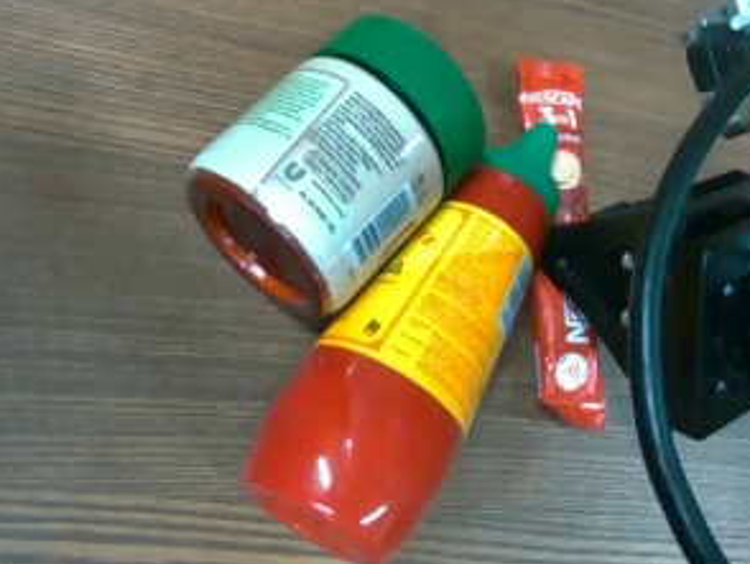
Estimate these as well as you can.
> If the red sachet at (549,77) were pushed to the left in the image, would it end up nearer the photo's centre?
yes
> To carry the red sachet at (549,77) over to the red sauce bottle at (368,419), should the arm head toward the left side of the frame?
yes
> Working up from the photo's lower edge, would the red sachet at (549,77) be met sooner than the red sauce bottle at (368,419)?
no
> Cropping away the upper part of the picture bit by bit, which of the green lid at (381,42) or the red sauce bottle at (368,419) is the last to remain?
the red sauce bottle
